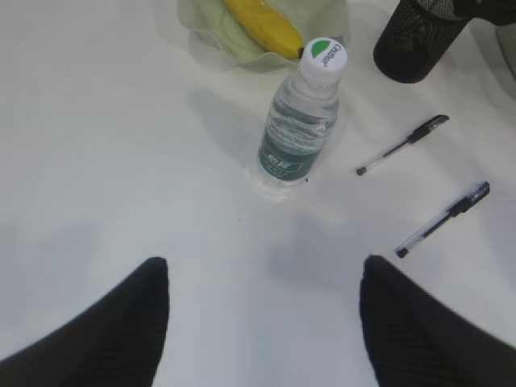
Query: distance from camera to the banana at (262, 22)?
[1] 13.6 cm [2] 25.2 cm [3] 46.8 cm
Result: [3] 46.8 cm
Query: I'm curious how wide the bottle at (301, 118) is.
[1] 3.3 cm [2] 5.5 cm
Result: [2] 5.5 cm
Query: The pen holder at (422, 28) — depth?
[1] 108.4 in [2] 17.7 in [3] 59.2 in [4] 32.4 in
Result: [2] 17.7 in
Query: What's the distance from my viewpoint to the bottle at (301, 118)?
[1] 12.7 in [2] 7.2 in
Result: [1] 12.7 in
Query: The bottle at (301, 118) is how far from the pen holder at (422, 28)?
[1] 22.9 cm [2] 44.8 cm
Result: [1] 22.9 cm
